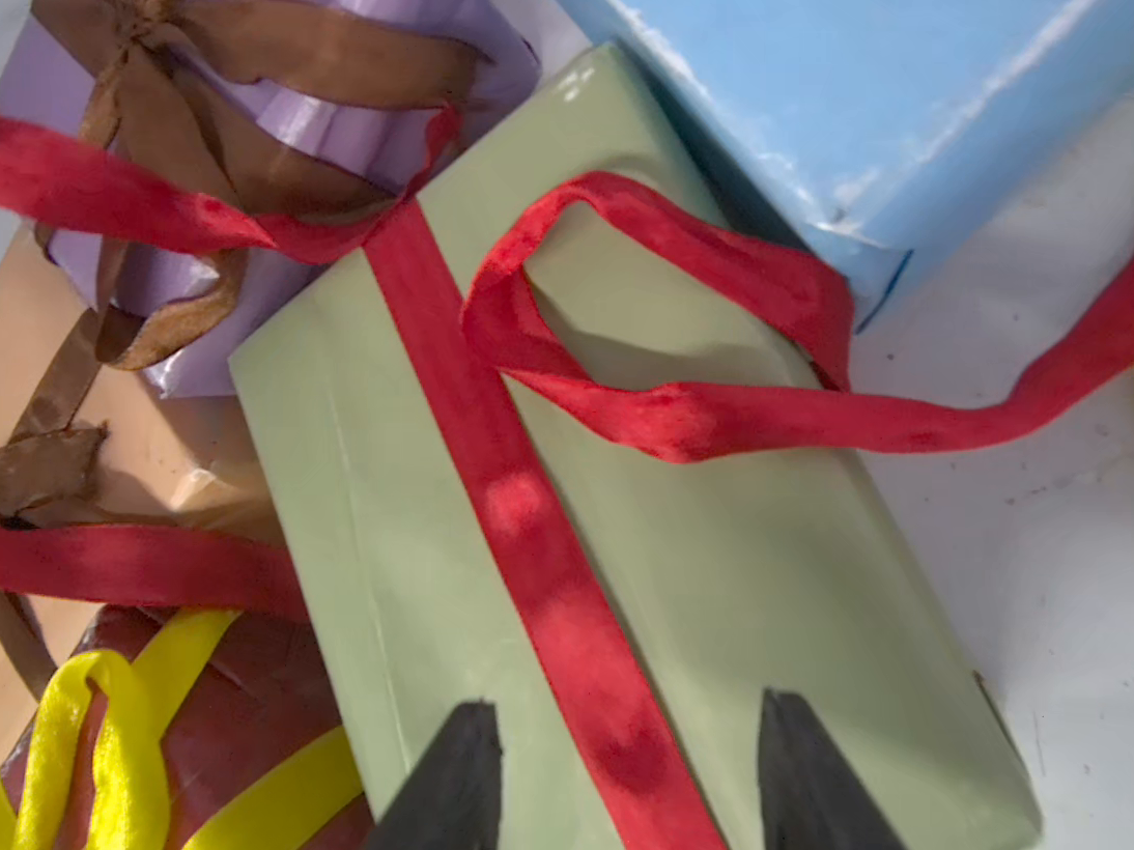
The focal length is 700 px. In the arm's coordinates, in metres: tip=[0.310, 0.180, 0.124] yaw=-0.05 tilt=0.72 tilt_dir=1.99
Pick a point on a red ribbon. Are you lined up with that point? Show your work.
Red ribbon: at (555, 595)
Spot straight below the gripper: (709, 658)
Error right in the picture ≈ -0.033 m
Error up in the picture ≈ 0.008 m
Picture right, in the arm's axes = (cos(yaw), sin(yaw)) = (cos(-0.05), sin(-0.05)) = (0.999, -0.050)
Picture up, in the arm's axes = (-sin(yaw), cos(yaw)) = (0.050, 0.999)
Move = error right · picture right + error up · picture up = -0.033 · (0.999, -0.050) + 0.008 · (0.050, 0.999) = (-0.033, 0.010) m
Target = tip + move = (0.310, 0.180) + (-0.033, 0.010) = (0.277, 0.190) m
Distance to move = √((-0.033)² + 0.010²) = 0.034 m
Lined up (within 0.02 m)? 0.034 ≥ 0.02, so no
